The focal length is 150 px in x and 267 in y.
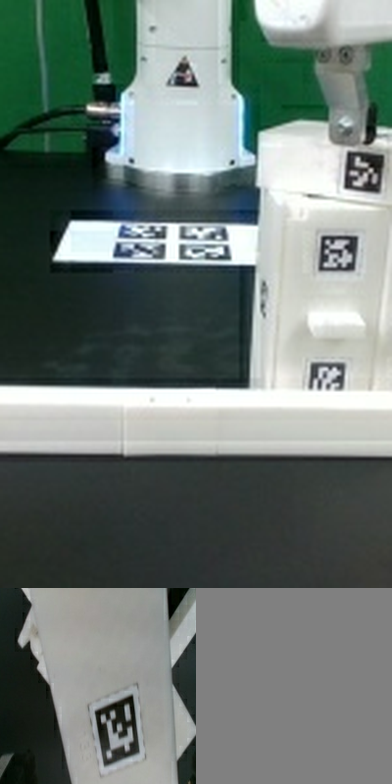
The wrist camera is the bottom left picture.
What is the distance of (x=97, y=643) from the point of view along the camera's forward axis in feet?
0.224

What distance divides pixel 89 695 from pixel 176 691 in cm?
6.6

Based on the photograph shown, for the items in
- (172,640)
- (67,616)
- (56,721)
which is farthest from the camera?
(56,721)

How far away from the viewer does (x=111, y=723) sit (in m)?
0.077

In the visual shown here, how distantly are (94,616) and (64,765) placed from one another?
0.812 feet

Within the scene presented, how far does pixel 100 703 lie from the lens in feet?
0.244

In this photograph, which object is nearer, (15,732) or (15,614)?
(15,614)

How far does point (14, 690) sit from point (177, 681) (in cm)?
26.4

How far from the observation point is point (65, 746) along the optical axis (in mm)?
79

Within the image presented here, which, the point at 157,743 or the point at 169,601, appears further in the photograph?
the point at 169,601

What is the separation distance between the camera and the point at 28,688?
25.2 cm

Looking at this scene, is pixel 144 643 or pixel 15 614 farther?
pixel 15 614

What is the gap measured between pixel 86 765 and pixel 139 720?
3.0cm

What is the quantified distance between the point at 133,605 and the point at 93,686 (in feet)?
0.089

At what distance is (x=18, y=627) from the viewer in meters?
0.230

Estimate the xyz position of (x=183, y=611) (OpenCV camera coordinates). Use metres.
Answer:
(0.115, -0.056, 0.205)

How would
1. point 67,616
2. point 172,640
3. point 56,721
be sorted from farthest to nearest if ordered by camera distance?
point 56,721
point 172,640
point 67,616

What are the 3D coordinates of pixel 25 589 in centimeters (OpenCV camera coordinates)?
(-8.7, -6.5, 18.7)

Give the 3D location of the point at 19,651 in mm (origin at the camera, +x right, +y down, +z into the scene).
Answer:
(-119, -30, 238)

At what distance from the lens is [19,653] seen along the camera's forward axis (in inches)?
9.40

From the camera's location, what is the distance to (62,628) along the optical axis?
2.62 inches

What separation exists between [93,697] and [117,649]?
17mm

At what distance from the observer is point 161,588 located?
2.50 inches
